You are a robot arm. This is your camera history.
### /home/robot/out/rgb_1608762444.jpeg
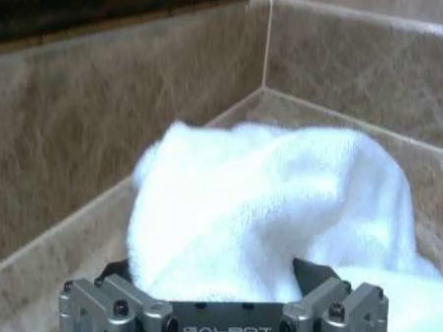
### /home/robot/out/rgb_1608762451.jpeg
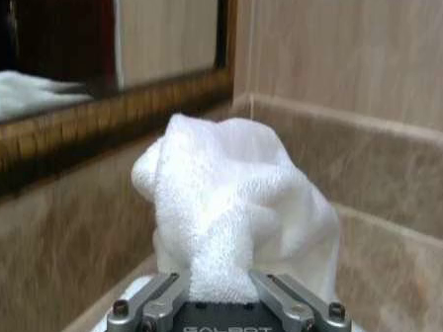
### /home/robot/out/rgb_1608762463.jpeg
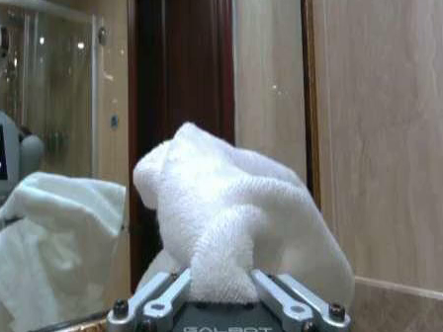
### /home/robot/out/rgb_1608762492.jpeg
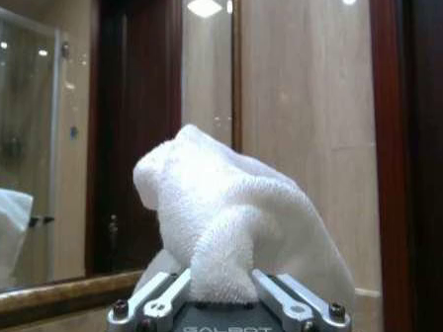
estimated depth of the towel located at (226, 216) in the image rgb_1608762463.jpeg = 17 centimetres
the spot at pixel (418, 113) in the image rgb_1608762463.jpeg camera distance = 73 centimetres
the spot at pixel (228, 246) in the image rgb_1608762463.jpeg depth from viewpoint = 16 centimetres
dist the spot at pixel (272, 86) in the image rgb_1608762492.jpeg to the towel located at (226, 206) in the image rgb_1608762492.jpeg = 87 centimetres
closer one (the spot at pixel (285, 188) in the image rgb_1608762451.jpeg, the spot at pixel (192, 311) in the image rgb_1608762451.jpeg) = the spot at pixel (192, 311) in the image rgb_1608762451.jpeg
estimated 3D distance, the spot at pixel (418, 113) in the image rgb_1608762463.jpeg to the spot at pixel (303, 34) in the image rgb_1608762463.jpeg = 29 centimetres
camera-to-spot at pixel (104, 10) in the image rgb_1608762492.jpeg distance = 178 centimetres
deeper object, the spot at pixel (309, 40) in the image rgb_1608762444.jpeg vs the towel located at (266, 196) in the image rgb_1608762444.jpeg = the spot at pixel (309, 40) in the image rgb_1608762444.jpeg
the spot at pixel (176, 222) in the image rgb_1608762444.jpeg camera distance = 17 centimetres
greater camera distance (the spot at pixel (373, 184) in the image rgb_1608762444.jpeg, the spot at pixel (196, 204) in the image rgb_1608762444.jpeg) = the spot at pixel (373, 184) in the image rgb_1608762444.jpeg
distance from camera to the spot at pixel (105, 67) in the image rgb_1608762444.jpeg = 26 centimetres
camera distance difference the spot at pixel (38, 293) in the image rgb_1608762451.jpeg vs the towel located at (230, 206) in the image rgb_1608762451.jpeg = 9 centimetres
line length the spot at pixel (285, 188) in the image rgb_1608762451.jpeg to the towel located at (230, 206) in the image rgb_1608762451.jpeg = 4 centimetres
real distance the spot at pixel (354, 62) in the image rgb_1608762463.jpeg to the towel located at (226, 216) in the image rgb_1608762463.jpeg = 78 centimetres
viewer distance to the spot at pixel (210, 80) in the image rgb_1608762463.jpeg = 131 centimetres
